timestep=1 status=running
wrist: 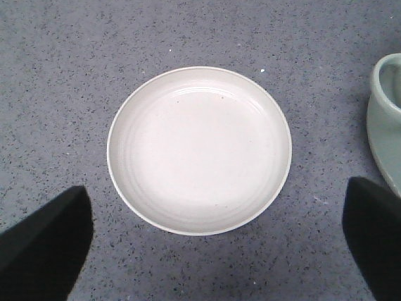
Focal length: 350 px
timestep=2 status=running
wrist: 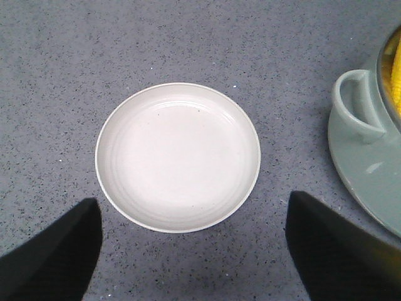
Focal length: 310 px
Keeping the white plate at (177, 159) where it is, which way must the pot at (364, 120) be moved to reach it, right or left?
left
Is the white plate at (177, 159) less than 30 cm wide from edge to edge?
yes
